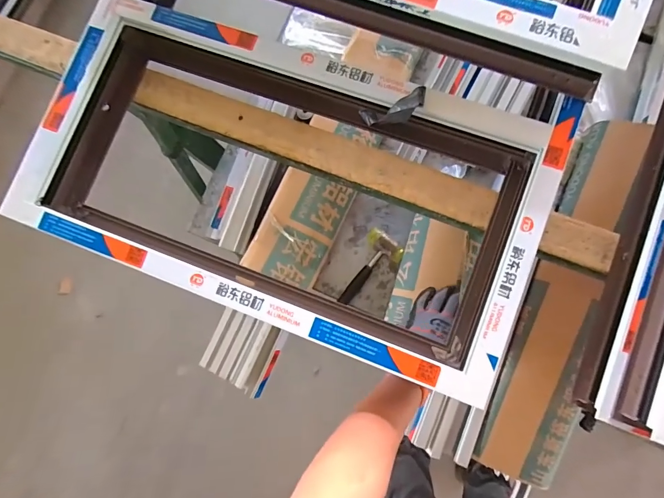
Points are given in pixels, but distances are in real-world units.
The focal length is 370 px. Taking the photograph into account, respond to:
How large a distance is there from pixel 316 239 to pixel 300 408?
2.966ft

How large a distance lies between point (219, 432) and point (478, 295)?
127.2 cm

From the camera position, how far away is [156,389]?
141.5 centimetres

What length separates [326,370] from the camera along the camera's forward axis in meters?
1.317

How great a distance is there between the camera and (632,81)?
0.686 metres

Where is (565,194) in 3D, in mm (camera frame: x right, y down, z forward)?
(399, -92, 619)

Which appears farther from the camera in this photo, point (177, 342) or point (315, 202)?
point (177, 342)

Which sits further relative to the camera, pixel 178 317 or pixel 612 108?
pixel 178 317

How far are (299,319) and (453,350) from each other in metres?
0.201

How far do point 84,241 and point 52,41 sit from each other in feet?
1.266

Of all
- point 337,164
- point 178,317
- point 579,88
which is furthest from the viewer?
point 178,317

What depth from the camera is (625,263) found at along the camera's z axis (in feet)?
1.446

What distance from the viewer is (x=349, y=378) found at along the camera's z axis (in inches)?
51.85

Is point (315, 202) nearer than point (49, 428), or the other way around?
point (315, 202)

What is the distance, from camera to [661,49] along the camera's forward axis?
2.143ft

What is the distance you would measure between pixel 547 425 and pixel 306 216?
519 mm

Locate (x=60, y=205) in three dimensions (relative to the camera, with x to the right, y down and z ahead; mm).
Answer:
(-390, -62, 563)

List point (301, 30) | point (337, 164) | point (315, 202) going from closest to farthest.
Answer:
point (337, 164) < point (315, 202) < point (301, 30)

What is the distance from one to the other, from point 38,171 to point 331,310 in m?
0.438

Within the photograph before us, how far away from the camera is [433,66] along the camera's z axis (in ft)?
2.435

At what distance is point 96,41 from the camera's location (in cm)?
53.8

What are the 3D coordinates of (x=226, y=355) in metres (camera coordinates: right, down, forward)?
(-0.193, 0.197, 0.702)

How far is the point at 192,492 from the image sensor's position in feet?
4.616
